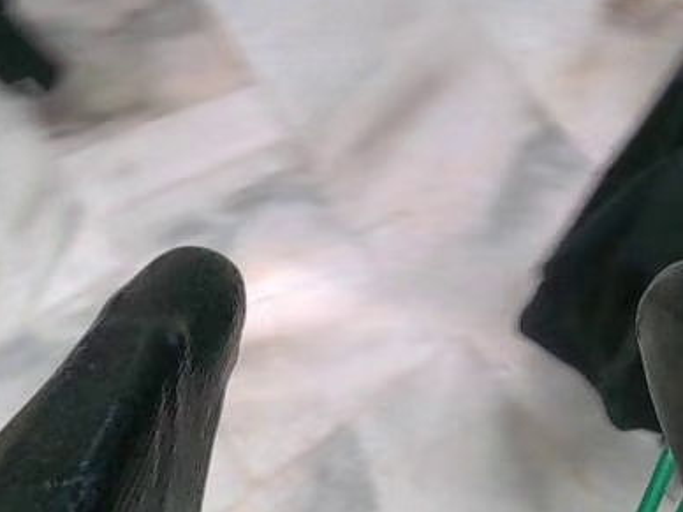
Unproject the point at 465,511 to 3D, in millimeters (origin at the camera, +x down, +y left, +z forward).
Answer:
(289, -142, 785)

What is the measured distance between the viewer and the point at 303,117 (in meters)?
1.00

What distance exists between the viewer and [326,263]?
915 millimetres

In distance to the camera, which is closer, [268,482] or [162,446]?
[162,446]

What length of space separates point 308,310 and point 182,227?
0.21 m

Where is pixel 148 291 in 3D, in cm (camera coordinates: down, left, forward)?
(0.4, 2.2, 8.4)

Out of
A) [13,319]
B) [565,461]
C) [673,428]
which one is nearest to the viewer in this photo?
[673,428]

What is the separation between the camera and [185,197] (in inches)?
38.55

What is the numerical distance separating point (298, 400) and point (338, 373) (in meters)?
0.06

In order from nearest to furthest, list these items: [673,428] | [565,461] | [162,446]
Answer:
[162,446] → [673,428] → [565,461]

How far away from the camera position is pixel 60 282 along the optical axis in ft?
3.15

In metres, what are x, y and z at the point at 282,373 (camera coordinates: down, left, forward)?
(0.145, 0.069, 0.872)

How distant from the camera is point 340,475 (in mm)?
820

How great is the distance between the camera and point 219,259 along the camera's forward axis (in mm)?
101

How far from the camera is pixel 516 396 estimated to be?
0.83m

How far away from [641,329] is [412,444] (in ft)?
2.49

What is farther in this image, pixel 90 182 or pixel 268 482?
pixel 90 182

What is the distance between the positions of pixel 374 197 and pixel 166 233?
0.926 ft

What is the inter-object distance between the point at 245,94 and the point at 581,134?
1.560 feet

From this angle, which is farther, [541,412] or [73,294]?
[73,294]

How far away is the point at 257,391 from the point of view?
2.849ft

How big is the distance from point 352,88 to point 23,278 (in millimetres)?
517

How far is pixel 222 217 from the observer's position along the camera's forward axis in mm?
960
